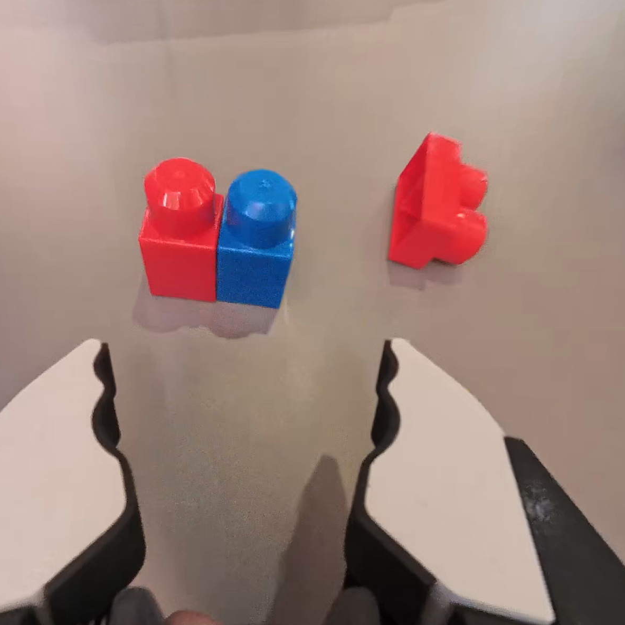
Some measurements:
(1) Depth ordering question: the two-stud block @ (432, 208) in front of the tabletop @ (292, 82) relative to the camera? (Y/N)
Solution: Y
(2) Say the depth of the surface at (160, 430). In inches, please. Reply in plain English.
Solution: The surface at (160, 430) is at a depth of 6.5 in.
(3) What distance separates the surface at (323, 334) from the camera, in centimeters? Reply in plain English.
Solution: The camera sees the surface at (323, 334) at a depth of 20.7 cm.
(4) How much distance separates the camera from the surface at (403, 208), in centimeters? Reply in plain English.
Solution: From where the picture was taken, the surface at (403, 208) is about 24.9 cm away.
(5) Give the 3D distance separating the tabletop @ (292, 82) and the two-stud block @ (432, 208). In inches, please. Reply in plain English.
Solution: From the tabletop @ (292, 82) to the two-stud block @ (432, 208) it is 6.1 in.
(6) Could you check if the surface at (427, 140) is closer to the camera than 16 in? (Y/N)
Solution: Y
